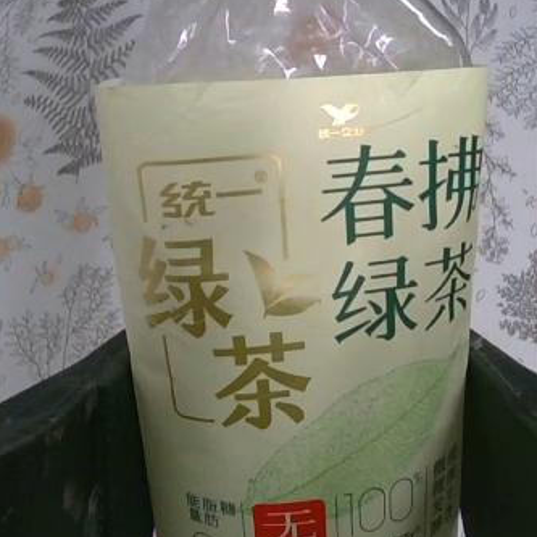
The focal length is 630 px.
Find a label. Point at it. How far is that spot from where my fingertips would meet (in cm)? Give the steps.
Where the fingertips would meet: pixel (305, 329), depth: about 14.9 cm
Label: pixel (294, 231), depth: about 8.8 cm
Forward = object depth - fingertip depth = 8.8 - 14.9 = -6.1 cm
Right of the fingertips: about -0.2 cm
Down from the fingertips: about -2.1 cm
Total distance = sqrt(forward^2 + right^2 + down^2) = sqrt((-6.1)^2 + (-0.2)^2 + (-2.1)^2) = 6.5 cm
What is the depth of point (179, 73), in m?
0.091
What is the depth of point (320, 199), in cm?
8.7
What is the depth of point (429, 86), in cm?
8.8
